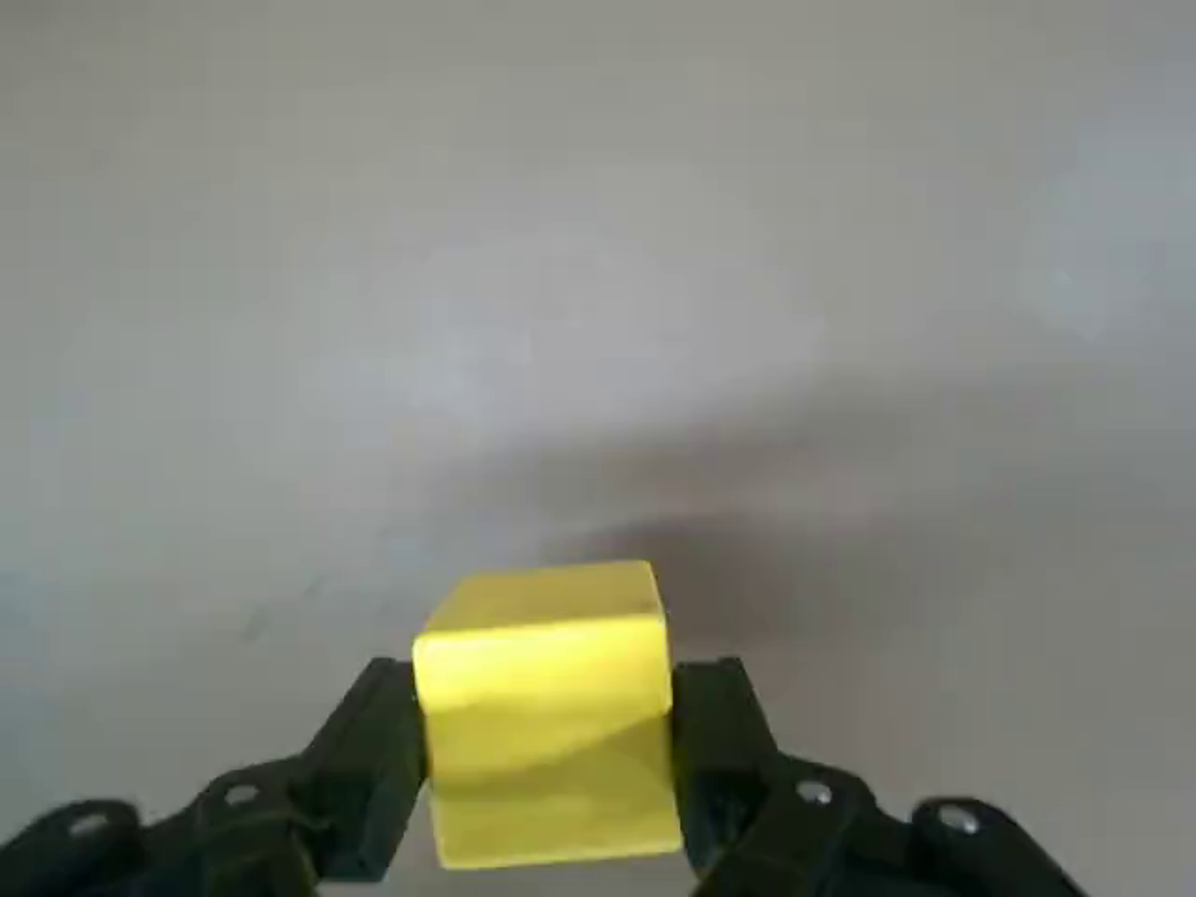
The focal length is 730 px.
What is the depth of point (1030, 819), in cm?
31.4
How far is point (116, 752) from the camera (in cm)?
32.0
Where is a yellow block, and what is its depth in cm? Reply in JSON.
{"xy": [542, 664], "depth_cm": 12.5}
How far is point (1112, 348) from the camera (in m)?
0.294
